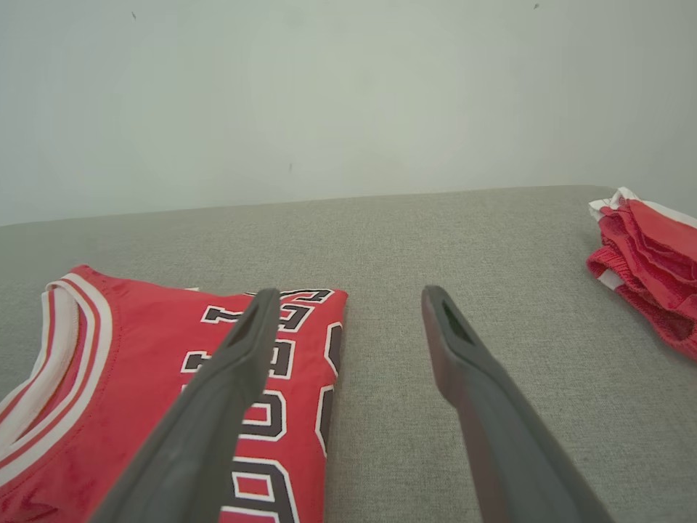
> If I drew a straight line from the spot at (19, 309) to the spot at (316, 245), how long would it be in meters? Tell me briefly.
Looks like 0.283 m.
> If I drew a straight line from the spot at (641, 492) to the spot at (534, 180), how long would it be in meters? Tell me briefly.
Looks like 0.550 m.
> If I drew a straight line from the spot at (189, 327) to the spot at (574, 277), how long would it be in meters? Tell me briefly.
Looks like 0.296 m.
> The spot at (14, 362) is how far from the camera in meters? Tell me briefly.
The spot at (14, 362) sits about 0.276 m away.
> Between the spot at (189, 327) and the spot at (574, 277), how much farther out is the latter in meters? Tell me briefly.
Close to 0.065 m.
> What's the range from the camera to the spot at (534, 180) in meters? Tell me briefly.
The camera is 0.616 m from the spot at (534, 180).
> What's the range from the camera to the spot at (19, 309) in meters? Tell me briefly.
0.332 m or so.
